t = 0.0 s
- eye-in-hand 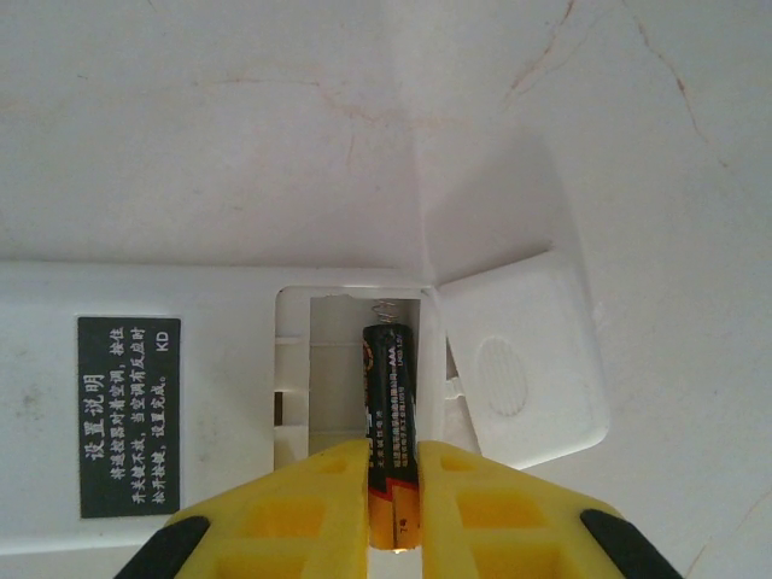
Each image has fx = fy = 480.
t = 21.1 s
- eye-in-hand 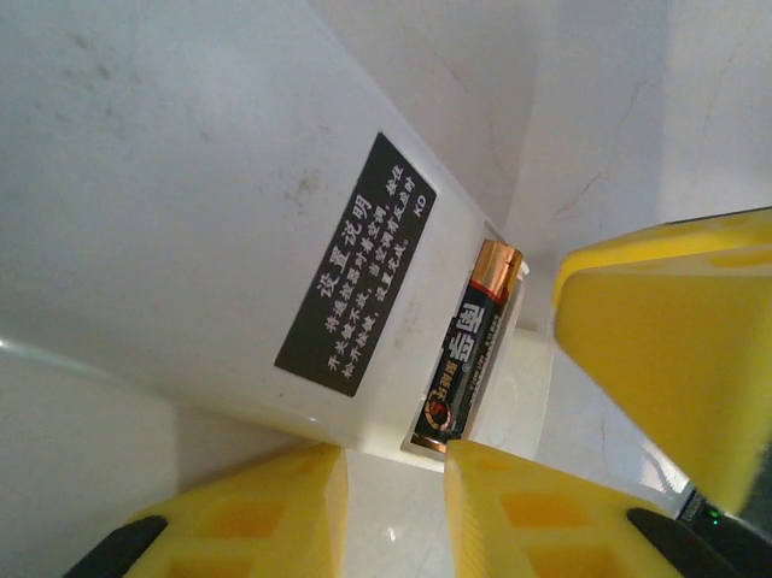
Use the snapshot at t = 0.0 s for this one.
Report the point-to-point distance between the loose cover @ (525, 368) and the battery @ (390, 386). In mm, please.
36

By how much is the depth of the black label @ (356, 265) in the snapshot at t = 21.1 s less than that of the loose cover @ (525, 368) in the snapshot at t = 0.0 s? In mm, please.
39

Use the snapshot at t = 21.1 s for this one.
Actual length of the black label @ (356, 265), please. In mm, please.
37

